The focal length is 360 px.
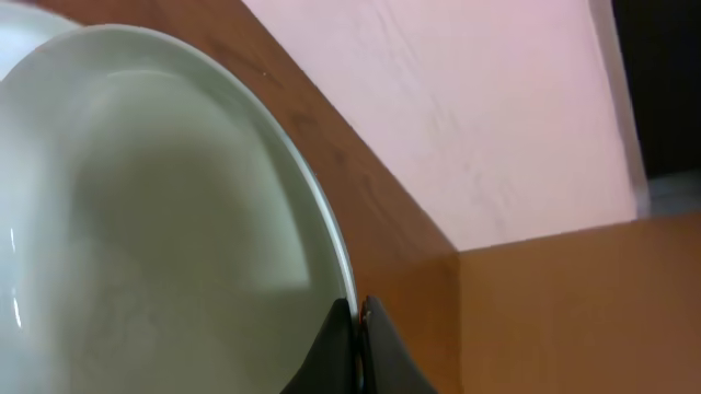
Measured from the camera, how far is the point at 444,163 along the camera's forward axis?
66.6 centimetres

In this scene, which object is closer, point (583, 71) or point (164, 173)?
point (164, 173)

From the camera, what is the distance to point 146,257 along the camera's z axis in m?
0.123

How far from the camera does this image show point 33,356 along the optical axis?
143mm

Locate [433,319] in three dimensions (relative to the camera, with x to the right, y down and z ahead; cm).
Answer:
(16.6, 23.8, 68.3)

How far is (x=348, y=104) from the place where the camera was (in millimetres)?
590

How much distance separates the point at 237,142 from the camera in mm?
101

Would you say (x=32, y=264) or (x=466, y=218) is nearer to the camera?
(x=32, y=264)

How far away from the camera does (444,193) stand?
2.417 feet

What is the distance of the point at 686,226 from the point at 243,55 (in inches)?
31.92

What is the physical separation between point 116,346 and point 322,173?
40.5 centimetres

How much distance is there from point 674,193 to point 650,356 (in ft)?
0.964

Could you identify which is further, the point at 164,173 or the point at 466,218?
the point at 466,218

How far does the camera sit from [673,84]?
494mm

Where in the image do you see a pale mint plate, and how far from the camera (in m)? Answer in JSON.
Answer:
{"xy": [144, 219], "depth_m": 0.120}

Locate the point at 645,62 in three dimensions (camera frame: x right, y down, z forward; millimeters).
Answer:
(403, -179, 475)

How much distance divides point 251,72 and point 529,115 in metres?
0.425

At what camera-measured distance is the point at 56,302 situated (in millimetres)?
137
